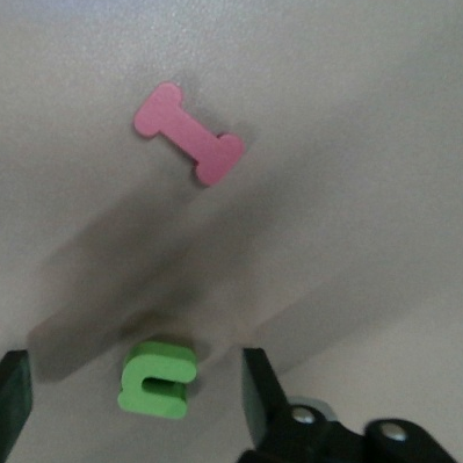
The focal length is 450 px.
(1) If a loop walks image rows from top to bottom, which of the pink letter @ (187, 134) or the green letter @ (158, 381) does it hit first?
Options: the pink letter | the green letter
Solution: the pink letter
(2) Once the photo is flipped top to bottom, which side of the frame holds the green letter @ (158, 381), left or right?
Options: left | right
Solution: left
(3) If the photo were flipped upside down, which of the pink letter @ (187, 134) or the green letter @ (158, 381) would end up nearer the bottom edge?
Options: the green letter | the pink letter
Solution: the pink letter
